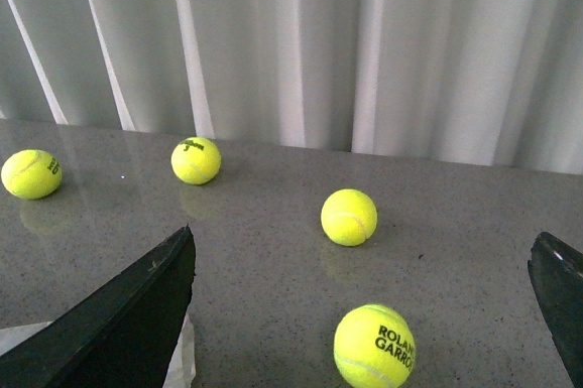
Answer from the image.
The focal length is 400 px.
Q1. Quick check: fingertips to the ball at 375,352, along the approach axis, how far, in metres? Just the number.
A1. 0.109

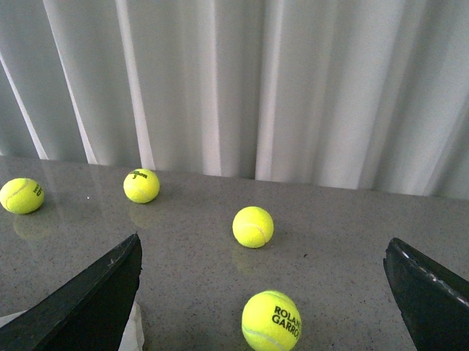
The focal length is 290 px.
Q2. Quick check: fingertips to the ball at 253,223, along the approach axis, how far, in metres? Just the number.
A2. 0.283

